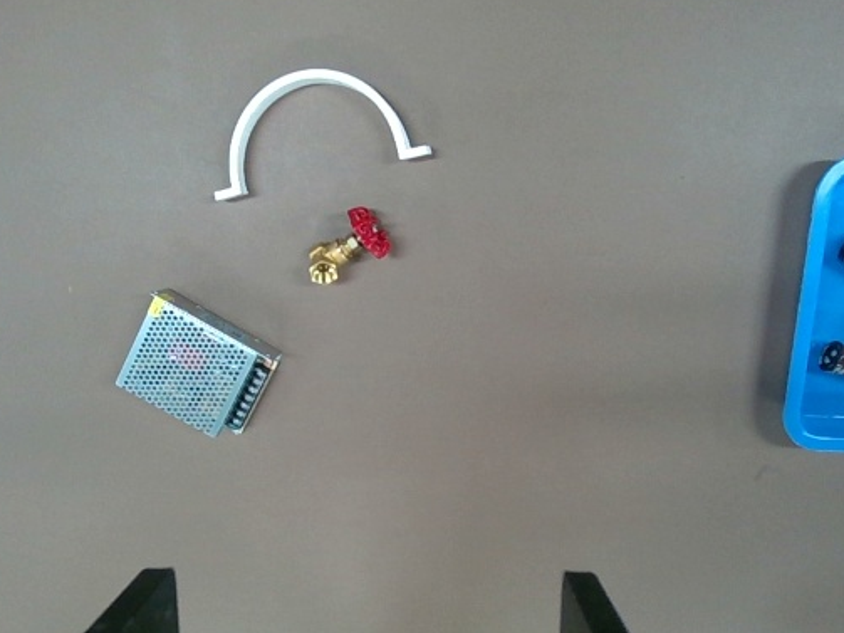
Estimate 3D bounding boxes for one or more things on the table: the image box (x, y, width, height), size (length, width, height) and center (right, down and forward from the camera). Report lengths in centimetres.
white curved plastic handle: [215, 69, 218, 132], [19.4, 9.5, 2.4], [-9.8, -16.9, 59.3] cm
brass valve with red handle: [309, 207, 82, 78], [7.7, 4.8, 4.5], [-7.0, -6.4, 59.7] cm
metal power supply: [116, 290, 164, 147], [12.8, 11.0, 3.7], [-21.2, 4.7, 62.5] cm

